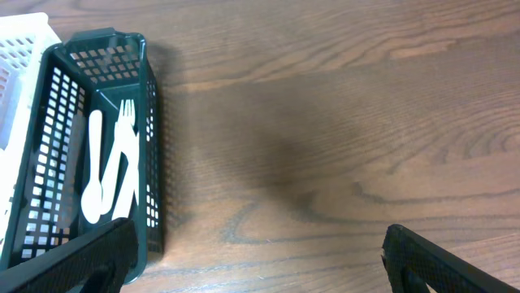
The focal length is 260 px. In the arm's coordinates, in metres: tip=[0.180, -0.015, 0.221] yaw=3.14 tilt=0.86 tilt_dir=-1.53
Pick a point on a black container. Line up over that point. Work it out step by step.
Black container: at (96, 73)
Spot straight below the gripper: (266, 260)
Offset right in the image ≈ -0.243 m
Offset up in the image ≈ 0.242 m
Image right, in the arm's axes = (cos(yaw), sin(yaw)) = (cos(3.14), sin(3.14)) = (-1.000, 0.002)
Image up, in the arm's axes = (-sin(yaw), cos(yaw)) = (-0.002, -1.000)
Move = offset right × image right + offset up × image up = -0.243 × (-1.000, 0.002) + 0.242 × (-0.002, -1.000) = (0.243, -0.242) m
New position = tip + move = (0.180, -0.015) + (0.243, -0.242) = (0.423, -0.257) m
Length of the move = √(0.243² + (-0.242)²) = 0.343 m
Already lined up (within 0.02 m)? 0.343 ≥ 0.02, so no
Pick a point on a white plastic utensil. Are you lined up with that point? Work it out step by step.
White plastic utensil: at (93, 192)
Spot straight below the gripper: (266, 260)
Offset right in the image ≈ -0.219 m
Offset up in the image ≈ 0.076 m
Image right, in the arm's axes = (cos(yaw), sin(yaw)) = (cos(3.14), sin(3.14)) = (-1.000, 0.002)
Image up, in the arm's axes = (-sin(yaw), cos(yaw)) = (-0.002, -1.000)
Move = offset right × image right + offset up × image up = -0.219 × (-1.000, 0.002) + 0.076 × (-0.002, -1.000) = (0.219, -0.076) m
New position = tip + move = (0.180, -0.015) + (0.219, -0.076) = (0.399, -0.091) m
Length of the move = √(0.219² + (-0.076)²) = 0.232 m
Lined up (within 0.02 m)? 0.232 ≥ 0.02, so no
